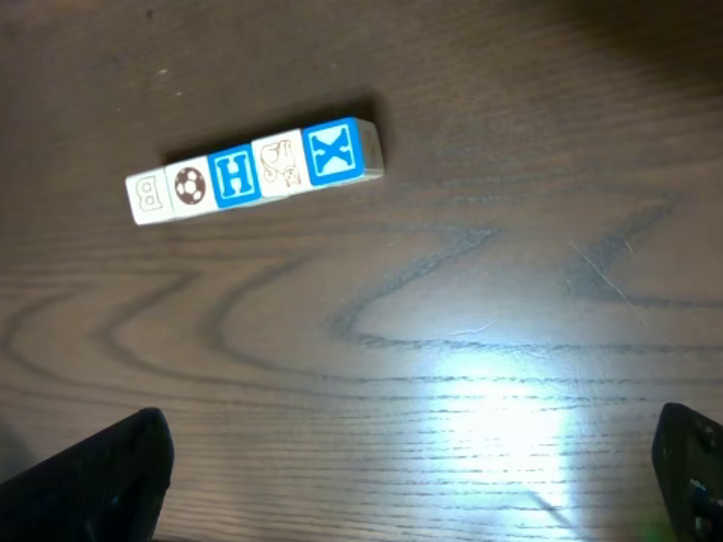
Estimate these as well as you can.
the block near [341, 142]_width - 1.5 in
